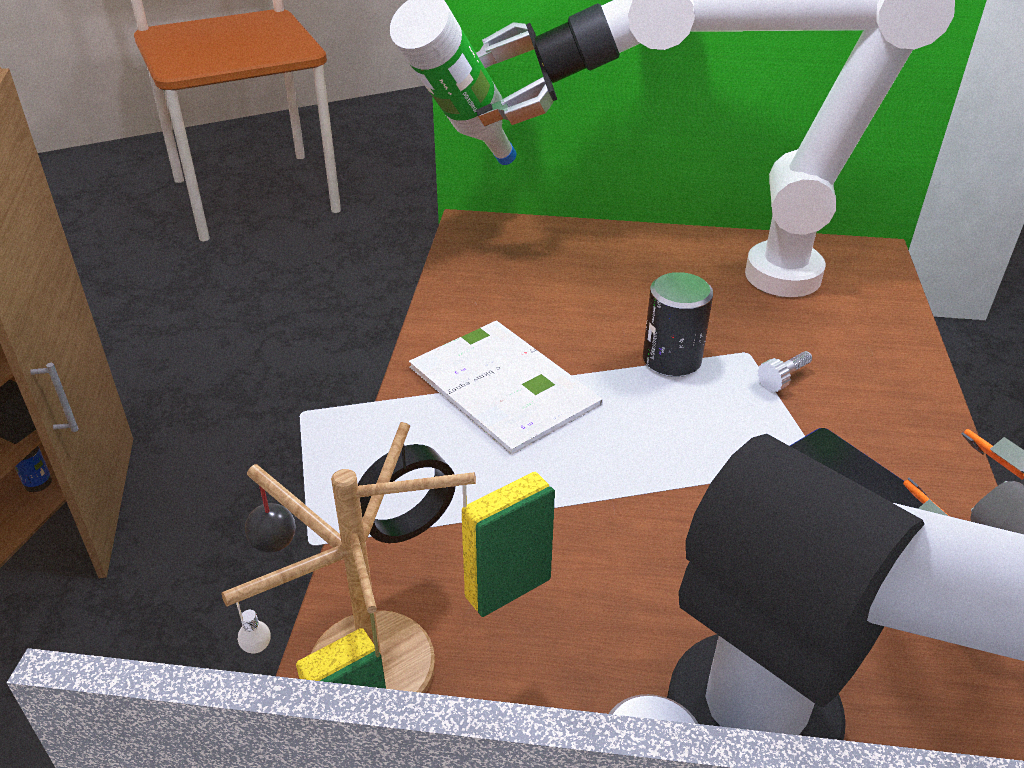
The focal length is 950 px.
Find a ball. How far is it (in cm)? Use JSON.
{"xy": [270, 528], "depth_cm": 80.7}
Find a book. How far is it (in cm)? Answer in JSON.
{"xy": [505, 386], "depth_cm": 114.1}
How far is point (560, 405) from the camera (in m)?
1.11
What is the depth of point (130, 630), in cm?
164.2
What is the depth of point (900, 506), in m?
0.65
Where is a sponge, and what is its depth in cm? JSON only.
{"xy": [507, 542], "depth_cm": 73.0}
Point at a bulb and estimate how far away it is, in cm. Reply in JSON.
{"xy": [253, 633], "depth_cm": 72.2}
